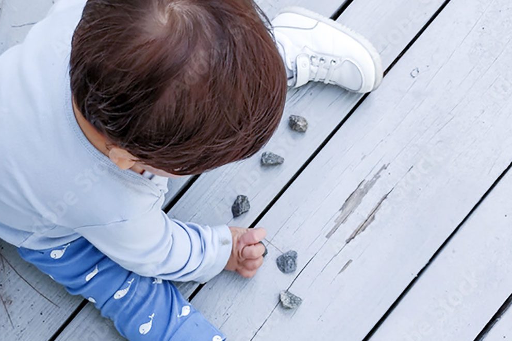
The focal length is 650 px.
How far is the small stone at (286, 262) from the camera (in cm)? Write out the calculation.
Edges: (288, 250), (288, 274)
Physical span ~ 3.9 cm
Span in the image = 274 - 250 = 24 px
Distance = focal length * physical span / span in the image = 650 * 3.9 / 24 = 105.6 cm
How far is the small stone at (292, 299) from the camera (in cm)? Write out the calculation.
Edges: (279, 299), (302, 299)
Physical span ~ 3.8 cm
Span in the image = 302 - 279 = 23 px
Distance = focal length * physical span / span in the image = 650 * 3.8 / 23 = 107.4 cm
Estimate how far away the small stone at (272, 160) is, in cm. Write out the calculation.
Edges: (260, 159), (284, 159)
Physical span ~ 4.0 cm
Span in the image = 284 - 260 = 24 px
Distance = focal length * physical span / span in the image = 650 * 4.0 / 24 = 108.3 cm
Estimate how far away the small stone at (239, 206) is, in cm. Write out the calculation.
Edges: (239, 194), (238, 217)
Physical span ~ 3.7 cm
Span in the image = sqrt((239 - 238)**2 + (217 - 194)**2) = 23 px
Distance = focal length * physical span / span in the image = 650 * 3.7 / 23 = 104.6 cm
